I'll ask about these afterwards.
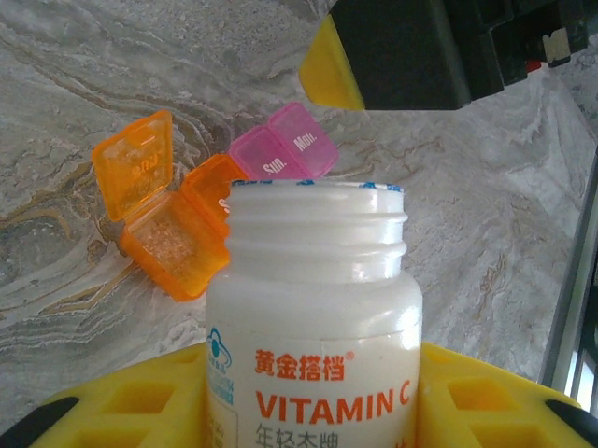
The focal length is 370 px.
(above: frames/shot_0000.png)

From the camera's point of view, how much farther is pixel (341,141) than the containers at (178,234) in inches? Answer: 3.8 inches
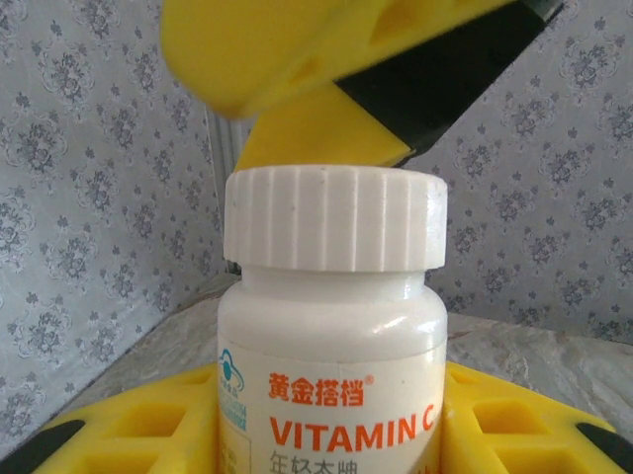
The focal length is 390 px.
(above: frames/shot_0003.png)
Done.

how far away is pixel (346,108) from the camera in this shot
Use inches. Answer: 5.3 inches
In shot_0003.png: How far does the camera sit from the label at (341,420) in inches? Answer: 2.2 inches
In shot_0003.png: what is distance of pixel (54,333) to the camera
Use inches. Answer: 17.4 inches
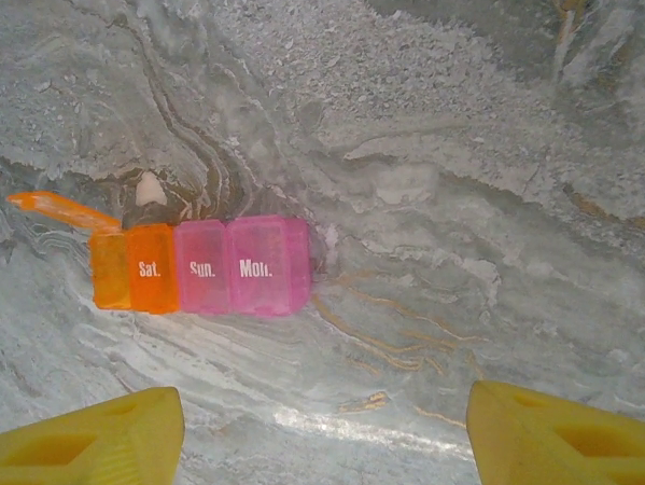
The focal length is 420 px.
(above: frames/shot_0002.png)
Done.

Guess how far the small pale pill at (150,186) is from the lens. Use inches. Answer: 8.6 inches
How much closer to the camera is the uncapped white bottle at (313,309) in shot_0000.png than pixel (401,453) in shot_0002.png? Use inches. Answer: 4.3 inches
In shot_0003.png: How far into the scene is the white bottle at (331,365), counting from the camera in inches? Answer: 2.2 inches
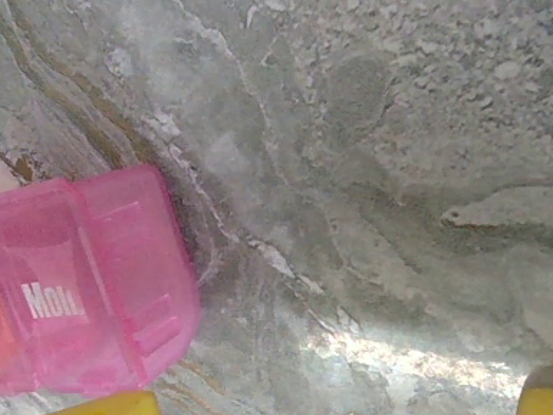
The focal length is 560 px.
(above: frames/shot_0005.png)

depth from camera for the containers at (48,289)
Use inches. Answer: 4.1 inches
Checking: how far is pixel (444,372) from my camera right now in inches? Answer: 3.7 inches
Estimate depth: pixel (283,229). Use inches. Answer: 4.1 inches
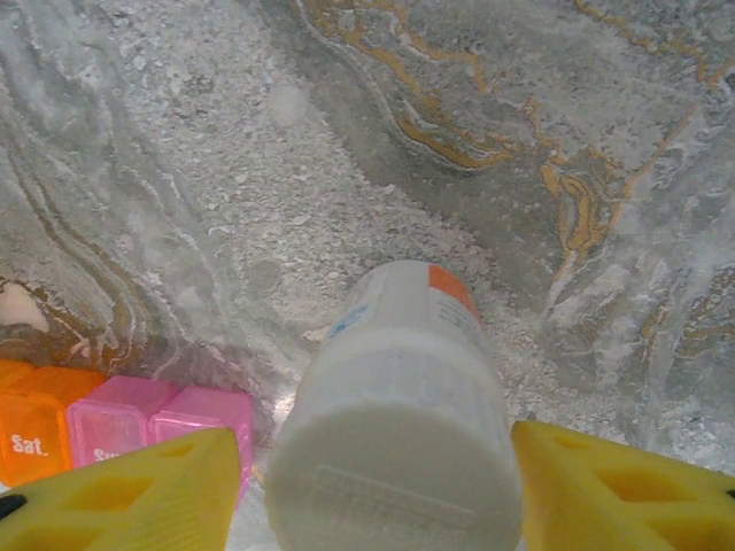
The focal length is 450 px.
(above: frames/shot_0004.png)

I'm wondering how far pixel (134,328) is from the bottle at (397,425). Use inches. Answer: 5.2 inches
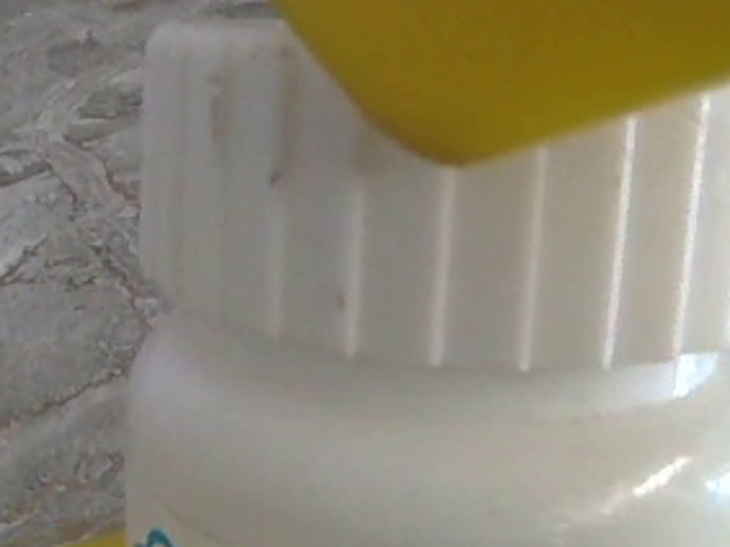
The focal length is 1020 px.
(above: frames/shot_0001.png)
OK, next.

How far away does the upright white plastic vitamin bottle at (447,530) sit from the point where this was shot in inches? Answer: 2.1 inches
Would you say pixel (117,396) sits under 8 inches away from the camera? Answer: no
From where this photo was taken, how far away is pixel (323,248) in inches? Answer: 2.1 inches
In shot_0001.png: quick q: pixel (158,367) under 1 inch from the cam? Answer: no
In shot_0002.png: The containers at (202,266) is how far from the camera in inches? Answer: 7.0 inches
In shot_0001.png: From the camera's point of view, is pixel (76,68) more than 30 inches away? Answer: no
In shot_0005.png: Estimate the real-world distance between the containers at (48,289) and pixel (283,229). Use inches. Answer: 1.7 inches
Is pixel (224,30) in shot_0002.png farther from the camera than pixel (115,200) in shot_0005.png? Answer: yes
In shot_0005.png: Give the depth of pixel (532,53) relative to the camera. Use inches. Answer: 2.9 inches
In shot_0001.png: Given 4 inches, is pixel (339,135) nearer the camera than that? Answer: yes
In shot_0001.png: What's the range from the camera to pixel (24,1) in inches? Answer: 18.9 inches
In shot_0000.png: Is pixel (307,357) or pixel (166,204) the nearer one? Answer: pixel (307,357)
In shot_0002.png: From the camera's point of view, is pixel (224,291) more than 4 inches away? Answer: yes
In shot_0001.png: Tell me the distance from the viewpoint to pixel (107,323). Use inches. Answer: 14.4 inches
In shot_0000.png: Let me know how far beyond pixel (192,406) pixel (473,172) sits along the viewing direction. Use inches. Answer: 10.0 inches
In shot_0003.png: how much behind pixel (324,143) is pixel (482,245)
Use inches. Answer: 19.4 inches
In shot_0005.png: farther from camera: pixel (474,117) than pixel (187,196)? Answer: no
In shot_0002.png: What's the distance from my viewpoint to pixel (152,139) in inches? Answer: 8.5 inches
